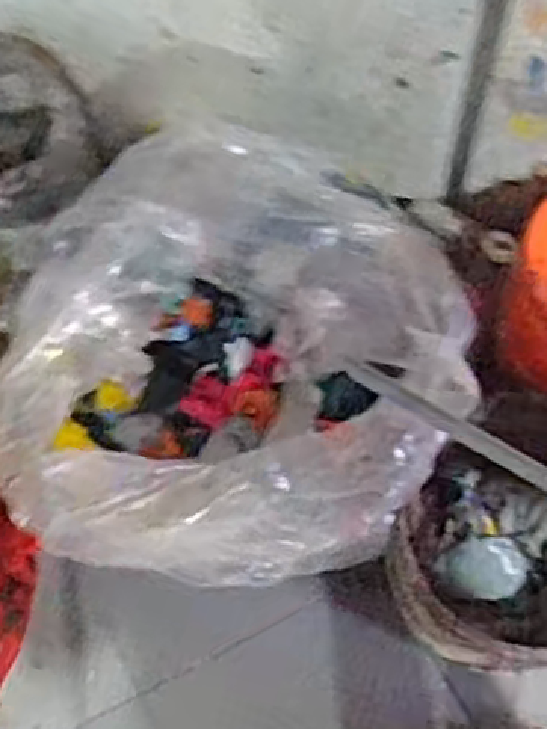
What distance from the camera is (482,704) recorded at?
1396 mm

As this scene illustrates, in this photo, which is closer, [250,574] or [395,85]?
[250,574]

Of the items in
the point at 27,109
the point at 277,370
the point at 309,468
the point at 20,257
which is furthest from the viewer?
the point at 27,109

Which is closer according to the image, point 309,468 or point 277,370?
point 309,468

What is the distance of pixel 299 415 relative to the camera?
119.5cm

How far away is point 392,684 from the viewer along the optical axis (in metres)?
1.424

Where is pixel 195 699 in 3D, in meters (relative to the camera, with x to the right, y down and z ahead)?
(-0.114, 0.491, 1.450)

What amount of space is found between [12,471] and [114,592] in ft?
1.414

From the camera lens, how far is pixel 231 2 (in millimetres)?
1336

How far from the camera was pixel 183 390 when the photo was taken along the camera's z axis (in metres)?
1.324

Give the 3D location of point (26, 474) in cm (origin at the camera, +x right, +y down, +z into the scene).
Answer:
(-26.8, 12.1, 109.4)

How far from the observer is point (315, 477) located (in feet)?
3.570

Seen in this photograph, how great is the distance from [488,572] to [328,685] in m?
0.299

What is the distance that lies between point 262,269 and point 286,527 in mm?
307

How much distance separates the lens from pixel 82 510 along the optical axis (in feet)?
3.578

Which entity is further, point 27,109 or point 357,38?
point 27,109

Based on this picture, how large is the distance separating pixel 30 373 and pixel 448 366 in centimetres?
46.4

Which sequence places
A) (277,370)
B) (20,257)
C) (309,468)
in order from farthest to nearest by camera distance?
1. (20,257)
2. (277,370)
3. (309,468)

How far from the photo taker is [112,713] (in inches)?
56.78

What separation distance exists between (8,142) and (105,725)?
90.0cm

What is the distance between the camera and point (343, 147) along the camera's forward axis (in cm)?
148.7

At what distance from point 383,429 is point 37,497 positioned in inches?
14.99

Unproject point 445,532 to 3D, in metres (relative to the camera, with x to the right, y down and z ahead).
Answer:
(0.229, 0.226, 1.345)
